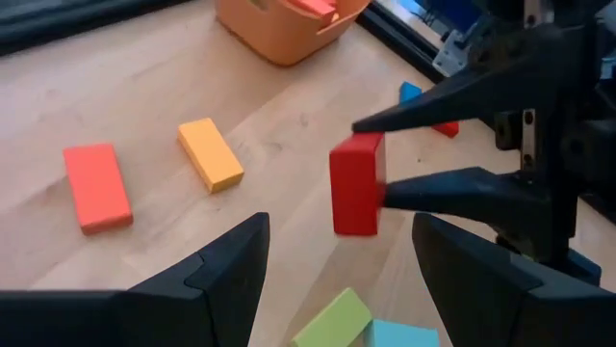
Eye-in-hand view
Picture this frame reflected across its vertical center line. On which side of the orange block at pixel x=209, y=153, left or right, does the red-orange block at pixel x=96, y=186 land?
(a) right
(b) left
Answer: (a) right
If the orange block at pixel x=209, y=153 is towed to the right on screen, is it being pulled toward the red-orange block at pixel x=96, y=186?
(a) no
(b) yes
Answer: (a) no
